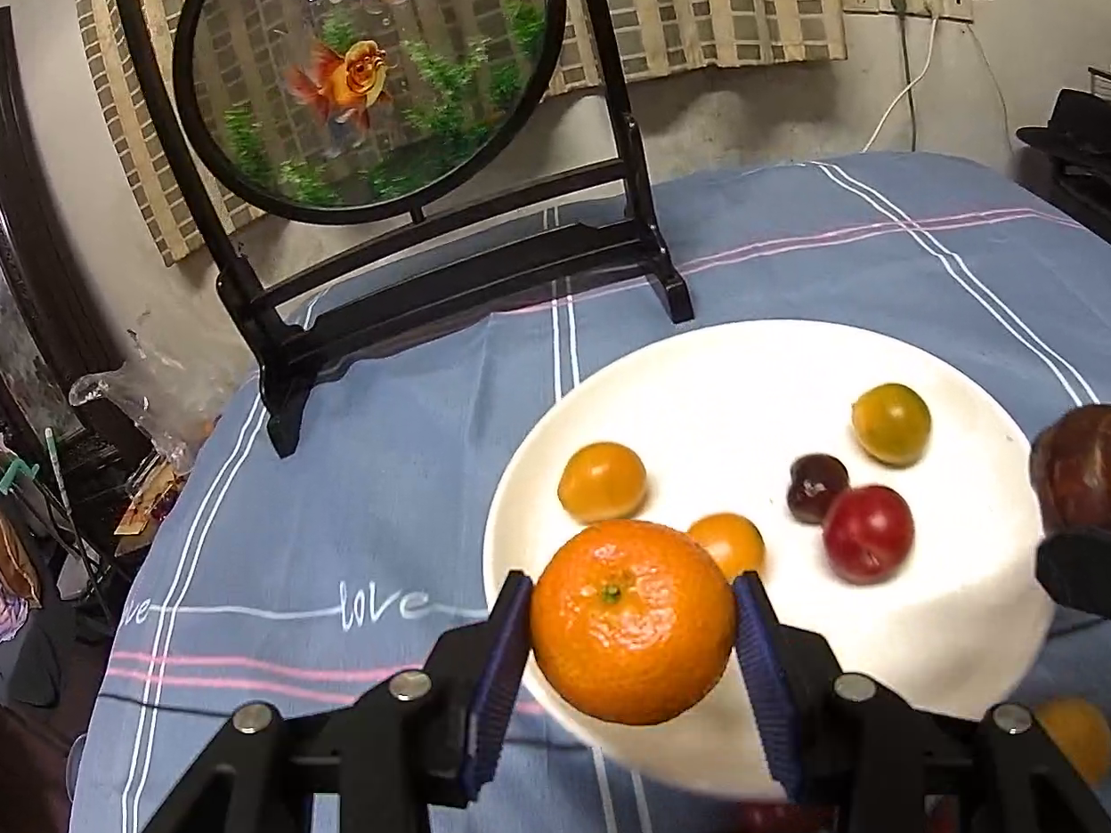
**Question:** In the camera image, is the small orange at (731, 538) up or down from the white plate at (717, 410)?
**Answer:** down

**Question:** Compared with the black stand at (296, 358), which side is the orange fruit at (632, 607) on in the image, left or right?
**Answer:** right

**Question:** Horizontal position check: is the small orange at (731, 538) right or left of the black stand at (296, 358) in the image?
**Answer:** right

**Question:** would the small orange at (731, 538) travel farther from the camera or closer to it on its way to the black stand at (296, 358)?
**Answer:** farther

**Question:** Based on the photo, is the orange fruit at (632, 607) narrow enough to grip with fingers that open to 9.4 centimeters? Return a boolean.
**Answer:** True

